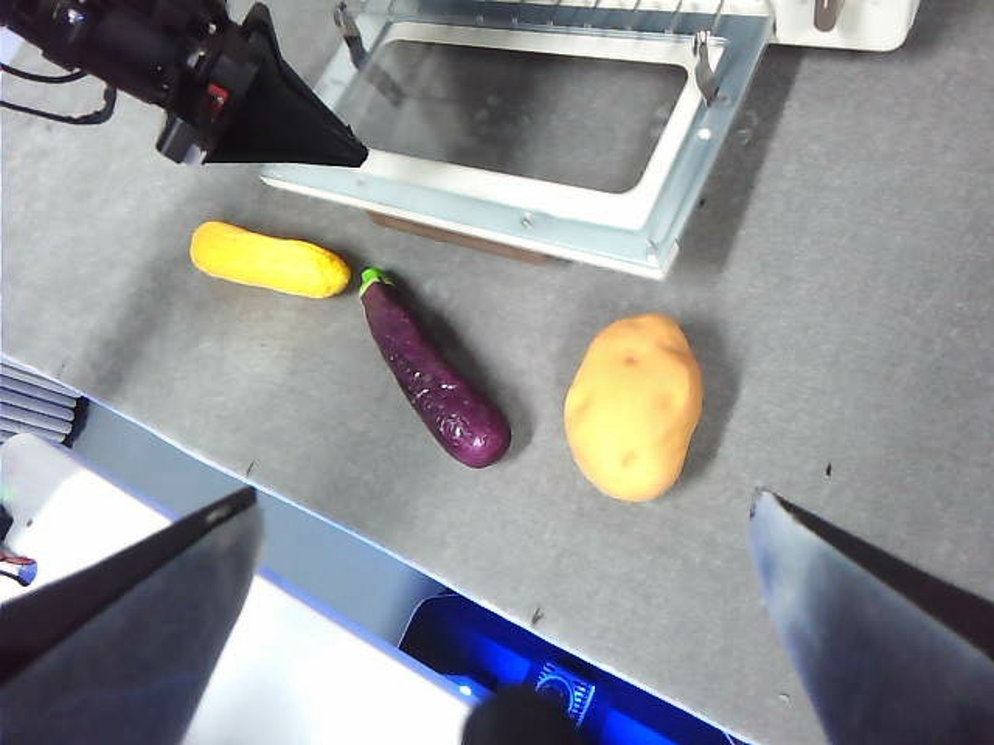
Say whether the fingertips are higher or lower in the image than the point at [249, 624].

Higher

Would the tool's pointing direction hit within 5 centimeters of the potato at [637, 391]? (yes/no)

No

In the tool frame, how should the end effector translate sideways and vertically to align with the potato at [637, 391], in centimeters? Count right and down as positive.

[5.9, 5.3]

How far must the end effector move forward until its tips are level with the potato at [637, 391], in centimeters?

18.0

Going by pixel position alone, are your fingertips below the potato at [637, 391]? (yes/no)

Yes

